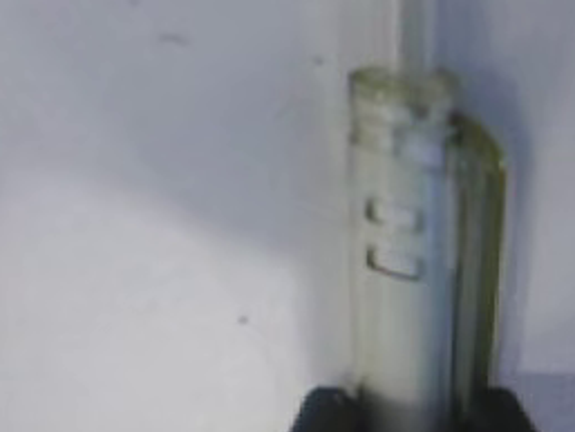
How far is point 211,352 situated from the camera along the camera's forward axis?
0.12 metres

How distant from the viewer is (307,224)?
0.385 ft

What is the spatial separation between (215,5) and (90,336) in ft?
0.13

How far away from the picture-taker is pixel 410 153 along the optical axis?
102 mm

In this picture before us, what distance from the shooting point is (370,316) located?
11.0 centimetres

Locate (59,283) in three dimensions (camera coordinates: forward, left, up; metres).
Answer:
(0.125, 0.025, -0.007)

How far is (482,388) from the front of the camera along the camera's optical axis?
0.12m

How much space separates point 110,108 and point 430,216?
3.6cm

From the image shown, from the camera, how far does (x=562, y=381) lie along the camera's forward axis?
11.9 cm

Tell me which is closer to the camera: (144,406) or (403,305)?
(403,305)

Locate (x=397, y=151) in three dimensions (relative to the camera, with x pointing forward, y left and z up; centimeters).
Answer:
(10.2, -1.0, 0.6)

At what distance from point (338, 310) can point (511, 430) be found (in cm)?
2.5

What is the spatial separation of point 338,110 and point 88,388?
44 millimetres

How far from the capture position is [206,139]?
0.12 metres

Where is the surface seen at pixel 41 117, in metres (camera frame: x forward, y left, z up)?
(0.119, 0.026, 0.010)

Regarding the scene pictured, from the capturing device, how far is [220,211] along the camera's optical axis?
119 mm

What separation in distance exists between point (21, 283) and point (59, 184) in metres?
0.01

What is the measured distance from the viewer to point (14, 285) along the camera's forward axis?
12.6cm

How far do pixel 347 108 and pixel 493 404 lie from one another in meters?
0.03
